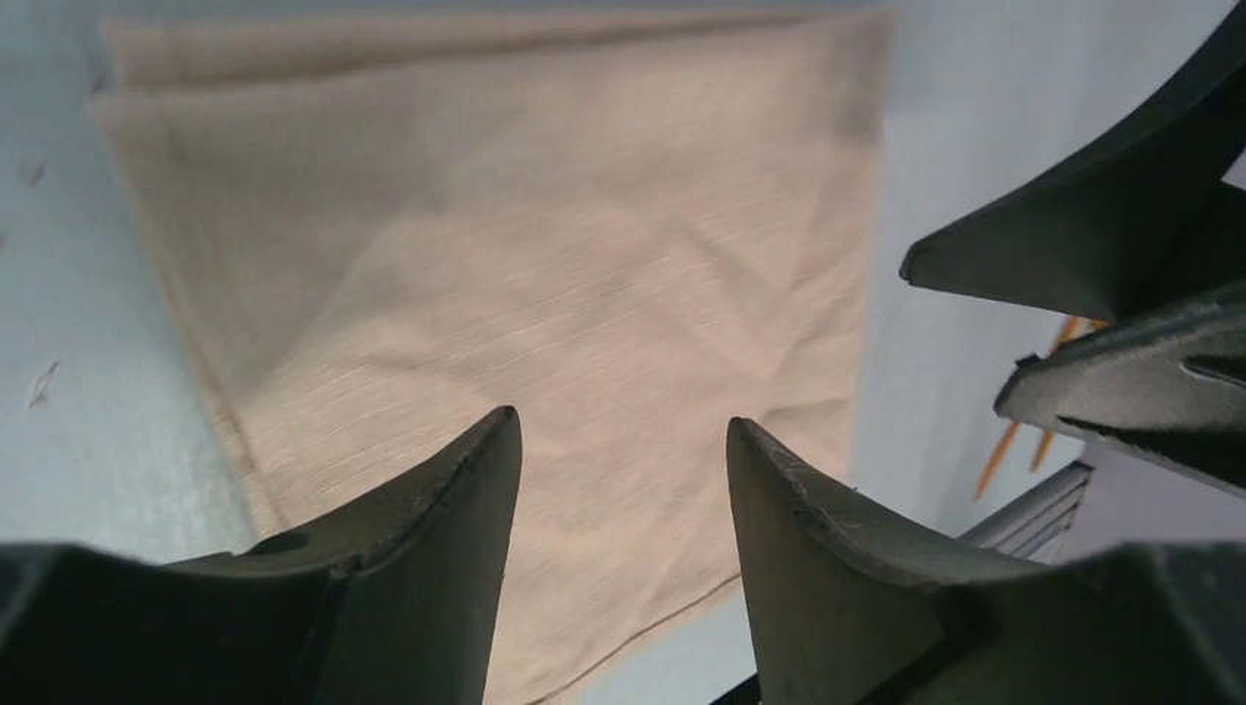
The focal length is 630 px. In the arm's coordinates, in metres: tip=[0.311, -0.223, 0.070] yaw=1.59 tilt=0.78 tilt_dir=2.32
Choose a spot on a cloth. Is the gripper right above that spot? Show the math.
Cloth: pixel (559, 279)
Going straight down, the gripper lands at: (504, 354)
Error right in the image ≈ 0.019 m
Error up in the image ≈ 0.020 m
Image right, in the arm's axes = (cos(yaw), sin(yaw)) = (cos(1.59), sin(1.59)) = (-0.019, 1.000)
Image up, in the arm's axes = (-sin(yaw), cos(yaw)) = (-1.000, -0.019)
Move = error right × image right + error up × image up = 0.019 × (-0.019, 1.000) + 0.020 × (-1.000, -0.019) = (-0.020, 0.019) m
New position = tip + move = (0.311, -0.223) + (-0.020, 0.019) = (0.291, -0.204) m
Length of the move = √((-0.020)² + 0.019²) = 0.028 m
Lined up (within 0.02 m)? 0.028 ≥ 0.02, so no
